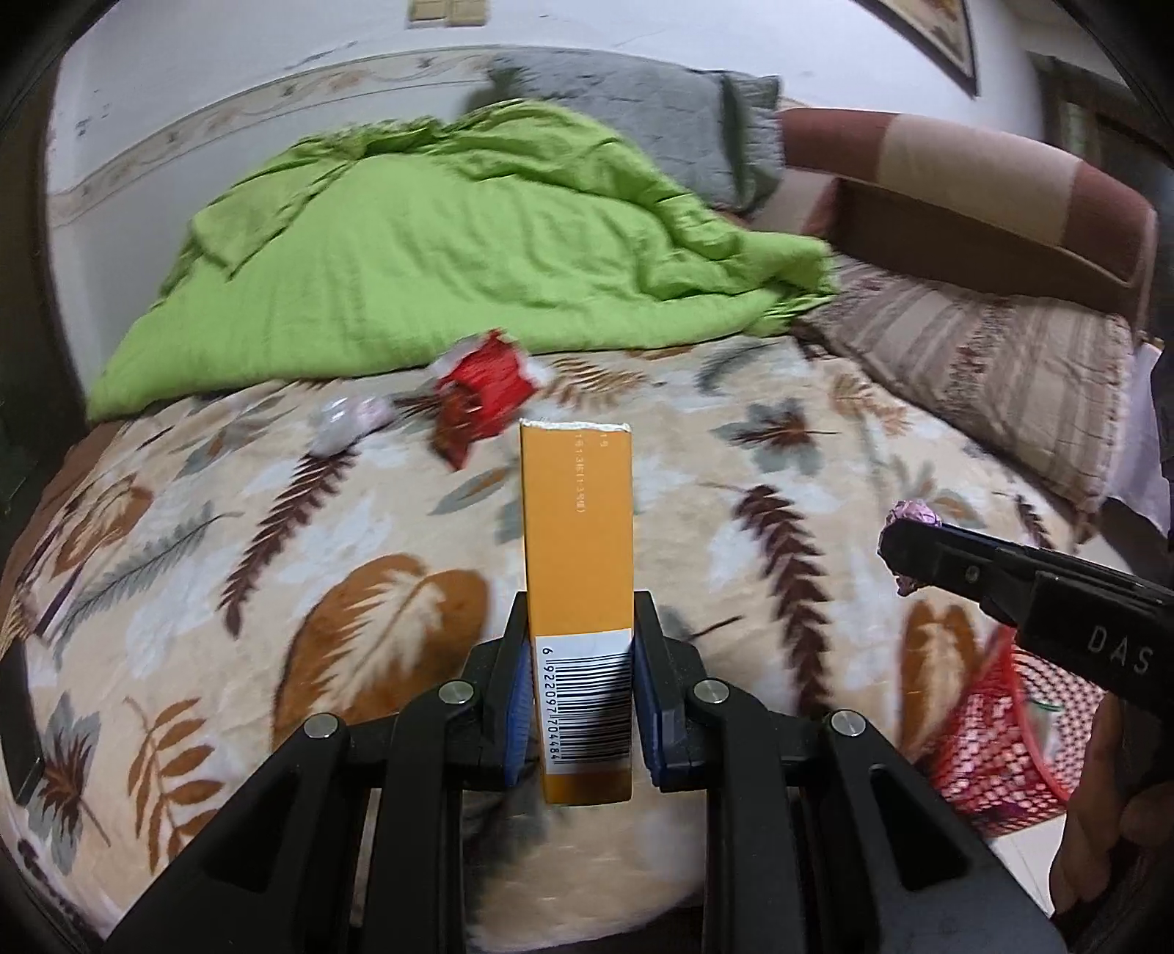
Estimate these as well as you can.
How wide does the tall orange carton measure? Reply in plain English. 2.4cm or so.
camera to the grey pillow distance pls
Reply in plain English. Its depth is about 69.0cm.
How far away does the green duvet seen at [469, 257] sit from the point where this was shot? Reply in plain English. 57.7cm.
